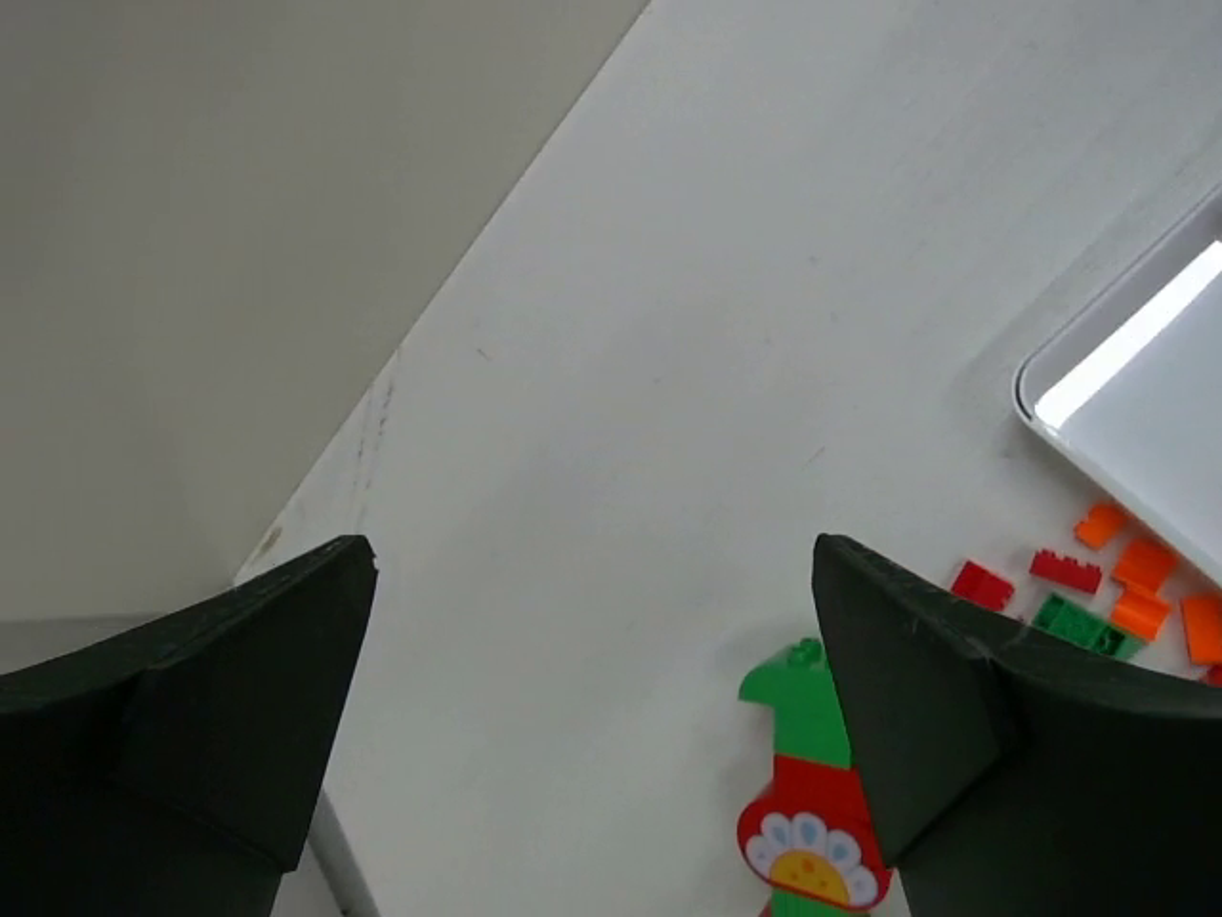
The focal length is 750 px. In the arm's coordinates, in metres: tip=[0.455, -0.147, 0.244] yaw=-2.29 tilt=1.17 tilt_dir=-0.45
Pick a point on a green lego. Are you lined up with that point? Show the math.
Green lego: pixel (791, 682)
Going straight down, the gripper lands at: (871, 588)
Offset right in the picture ~ -0.022 m
Offset up in the picture ~ -0.040 m
Picture right, in the arm's axes = (cos(yaw), sin(yaw)) = (cos(-2.29), sin(-2.29)) = (-0.659, -0.752)
Picture up, in the arm's axes = (-sin(yaw), cos(yaw)) = (0.752, -0.659)
Move = offset right * picture right + offset up * picture up = -0.022 * (-0.659, -0.752) + (-0.040) * (0.752, -0.659) = (-0.016, 0.043) m
New position = tip + move = (0.455, -0.147) + (-0.016, 0.043) = (0.439, -0.104) m
Length of the move = sqrt((-0.016)**2 + 0.043**2) = 0.046 m
Lined up (within 0.02 m)? 0.046 >= 0.02, so no
